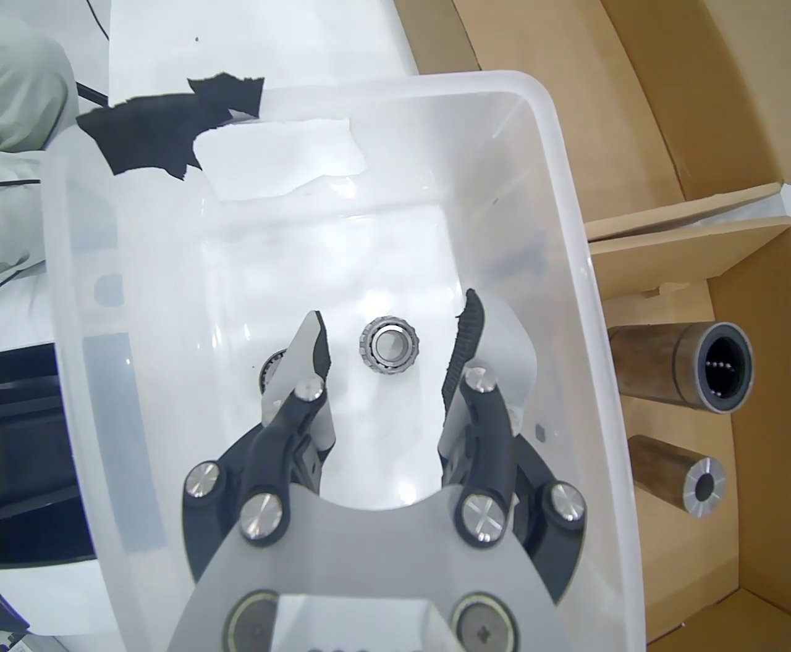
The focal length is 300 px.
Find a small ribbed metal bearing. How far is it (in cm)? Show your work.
Location: (388, 340)
Opposite edges: (359, 344), (418, 344)
Size in the image = 418 - 359 = 59 px
Actual size ≈ 3.7 cm
Distance = focal length · actual size / size in the image = 300 · 3.7 / 59 = 18.8 cm
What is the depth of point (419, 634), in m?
0.04
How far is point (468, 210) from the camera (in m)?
0.18
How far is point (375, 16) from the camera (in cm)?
21.5
